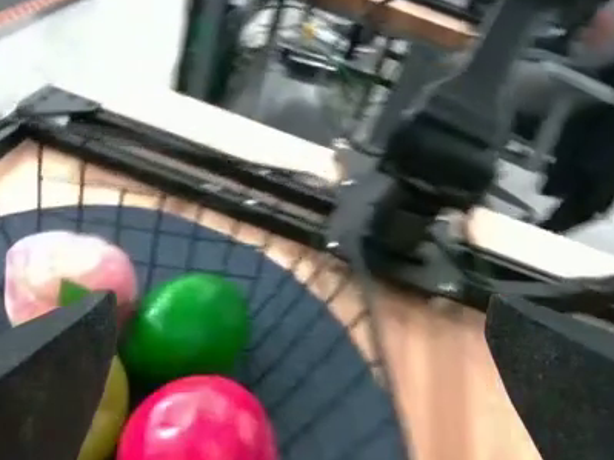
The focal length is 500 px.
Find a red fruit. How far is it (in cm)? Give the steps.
Position in the image: (197, 456)
Edge pixels: (120, 439), (273, 439)
Apparent span = 273 - 120 = 153 px
Real span: about 7.5 cm
Distance from the camera = focal length * real span / apparent span = 500 * 7.5 / 153 = 24.5 cm
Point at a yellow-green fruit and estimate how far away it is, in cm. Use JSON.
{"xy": [113, 411], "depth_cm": 25.5}
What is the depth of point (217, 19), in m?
1.65
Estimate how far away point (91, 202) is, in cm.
43.9
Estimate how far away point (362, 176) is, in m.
0.53
